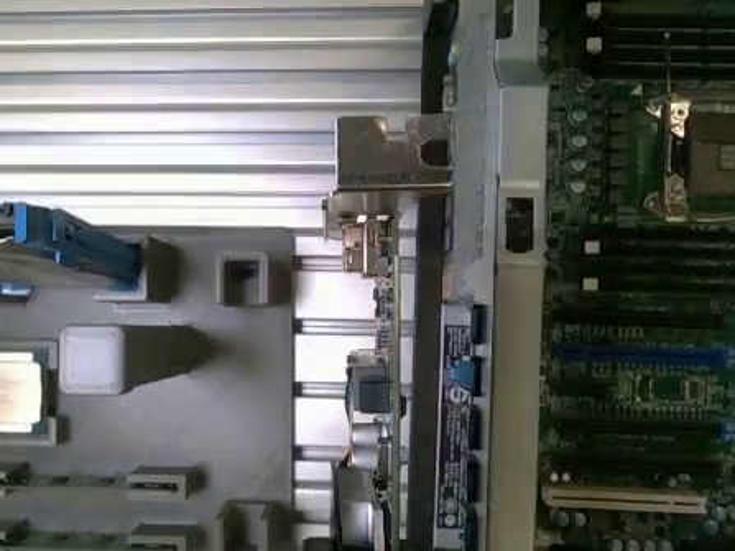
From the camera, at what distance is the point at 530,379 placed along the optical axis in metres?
0.228

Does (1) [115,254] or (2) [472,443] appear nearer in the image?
(2) [472,443]

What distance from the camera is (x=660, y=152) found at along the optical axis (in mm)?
389

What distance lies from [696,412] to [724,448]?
0.083 ft

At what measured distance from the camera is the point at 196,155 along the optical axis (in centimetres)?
41.0

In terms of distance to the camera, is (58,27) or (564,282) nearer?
(564,282)

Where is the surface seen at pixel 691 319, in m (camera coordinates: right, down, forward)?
(0.183, 0.026, 0.379)

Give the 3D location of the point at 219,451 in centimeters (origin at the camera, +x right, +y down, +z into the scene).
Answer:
(-9.1, 10.8, 38.5)

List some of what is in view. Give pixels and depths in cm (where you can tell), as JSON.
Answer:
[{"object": "grey holder", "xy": [120, 451], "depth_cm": 38.3}, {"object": "silver bracket", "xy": [380, 170]}, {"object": "open computer case", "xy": [495, 237], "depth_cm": 23.4}, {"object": "gpu", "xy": [377, 400]}]

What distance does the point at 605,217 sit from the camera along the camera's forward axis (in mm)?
386

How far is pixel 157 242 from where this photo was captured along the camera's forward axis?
1.217ft

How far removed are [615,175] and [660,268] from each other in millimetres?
59

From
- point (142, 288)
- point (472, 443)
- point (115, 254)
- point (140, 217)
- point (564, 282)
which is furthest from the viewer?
point (140, 217)

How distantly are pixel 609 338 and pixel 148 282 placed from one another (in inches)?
10.40

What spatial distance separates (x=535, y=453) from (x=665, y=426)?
0.187 metres

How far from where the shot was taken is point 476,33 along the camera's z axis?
295 mm

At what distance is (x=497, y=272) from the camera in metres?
0.232

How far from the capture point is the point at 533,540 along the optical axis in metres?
0.223
